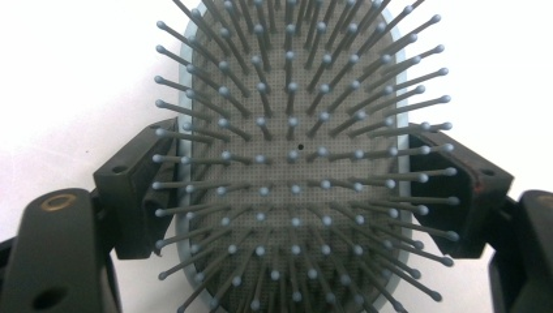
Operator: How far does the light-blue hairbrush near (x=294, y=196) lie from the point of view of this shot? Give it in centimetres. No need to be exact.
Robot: Roughly 9cm from the viewpoint.
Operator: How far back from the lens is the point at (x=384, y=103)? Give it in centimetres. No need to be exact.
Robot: About 8cm from the camera.
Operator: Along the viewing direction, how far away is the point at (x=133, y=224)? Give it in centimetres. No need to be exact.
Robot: Its depth is about 7cm.
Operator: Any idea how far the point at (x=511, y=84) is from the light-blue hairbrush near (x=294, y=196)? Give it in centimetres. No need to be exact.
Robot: About 11cm.
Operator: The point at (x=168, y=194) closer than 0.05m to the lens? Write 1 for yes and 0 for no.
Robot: 0
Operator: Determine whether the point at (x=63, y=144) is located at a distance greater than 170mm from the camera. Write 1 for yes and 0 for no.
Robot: 0
